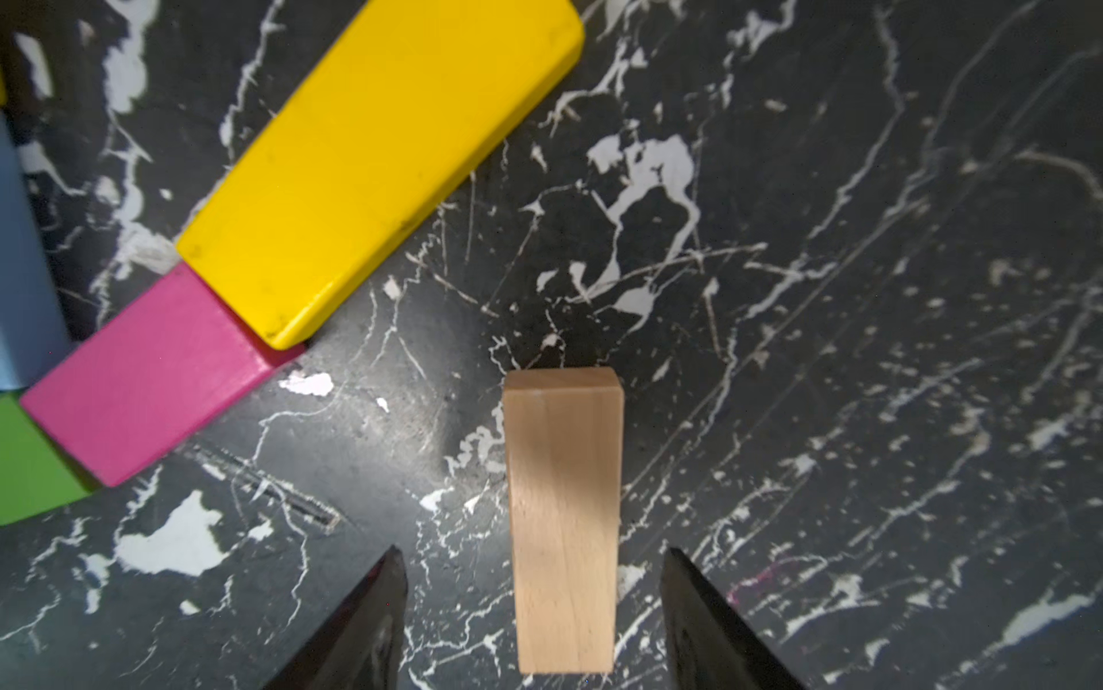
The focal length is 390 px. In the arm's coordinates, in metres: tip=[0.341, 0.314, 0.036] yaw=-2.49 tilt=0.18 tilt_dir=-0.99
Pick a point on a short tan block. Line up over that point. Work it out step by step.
Short tan block: pixel (563, 520)
Going straight down, the gripper lands at: (537, 539)
Offset right in the image: about 0.007 m
Offset up in the image: about 0.006 m
Image right, in the arm's axes = (cos(yaw), sin(yaw)) = (cos(-2.49), sin(-2.49)) = (-0.795, -0.606)
Image up, in the arm's axes = (-sin(yaw), cos(yaw)) = (0.606, -0.795)
Move = offset right * image right + offset up * image up = 0.007 * (-0.795, -0.606) + 0.006 * (0.606, -0.795) = (-0.002, -0.009) m
Goal = tip + move = (0.341, 0.314) + (-0.002, -0.009) = (0.339, 0.305) m
Length of the move = sqrt((-0.002)^2 + (-0.009)^2) = 0.009 m
Lined up before the move (within 0.02 m)? 0.009 < 0.02, so yes
